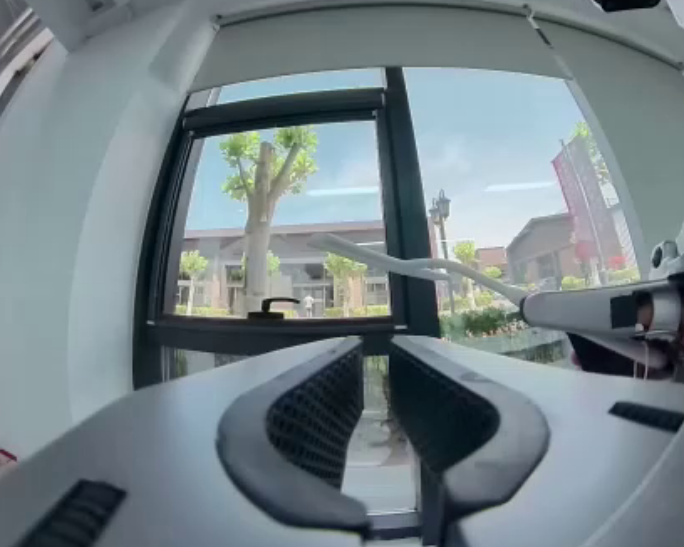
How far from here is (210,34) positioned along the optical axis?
2.989 feet

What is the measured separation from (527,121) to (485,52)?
36.5cm

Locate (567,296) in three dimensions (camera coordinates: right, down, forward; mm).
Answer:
(138, 22, 125)

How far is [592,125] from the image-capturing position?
0.73 metres

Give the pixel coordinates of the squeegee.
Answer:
[409,265]

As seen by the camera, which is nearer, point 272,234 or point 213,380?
point 213,380

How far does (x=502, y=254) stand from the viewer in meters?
0.77

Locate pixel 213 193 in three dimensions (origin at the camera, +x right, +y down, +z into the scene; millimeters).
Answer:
(-525, -300, 945)

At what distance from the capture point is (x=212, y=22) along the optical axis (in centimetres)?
88.8

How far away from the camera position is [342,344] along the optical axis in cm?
10.5

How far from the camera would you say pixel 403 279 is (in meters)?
0.71

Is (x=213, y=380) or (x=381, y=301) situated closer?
(x=213, y=380)

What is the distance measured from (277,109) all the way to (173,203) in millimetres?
544

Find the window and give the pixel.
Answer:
(282, 205)

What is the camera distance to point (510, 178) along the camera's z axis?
78.2 cm

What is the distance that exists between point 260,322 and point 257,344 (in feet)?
0.21

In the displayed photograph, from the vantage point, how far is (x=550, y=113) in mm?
781

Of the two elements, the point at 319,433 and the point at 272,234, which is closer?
the point at 319,433

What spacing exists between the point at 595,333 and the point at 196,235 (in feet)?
3.60
